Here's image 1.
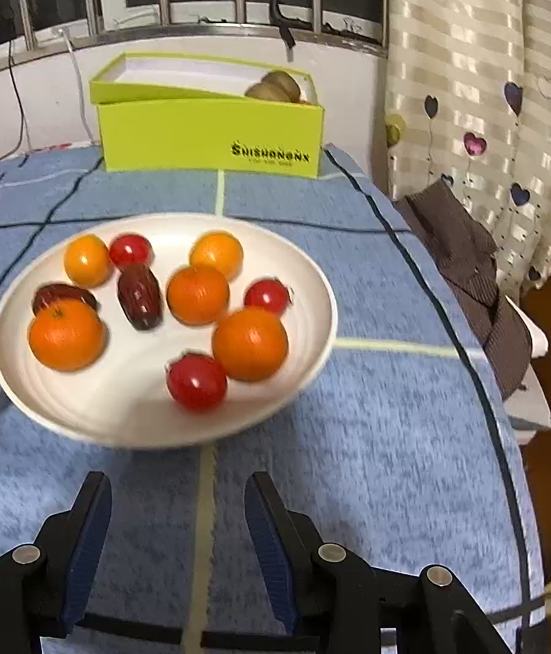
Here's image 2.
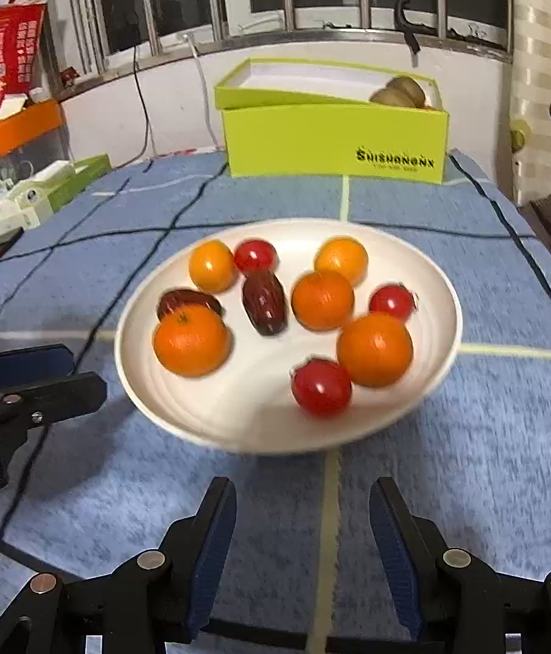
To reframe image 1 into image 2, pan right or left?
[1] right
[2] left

2

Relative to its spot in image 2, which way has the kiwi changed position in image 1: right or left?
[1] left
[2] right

1

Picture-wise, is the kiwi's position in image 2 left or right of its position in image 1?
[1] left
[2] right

2

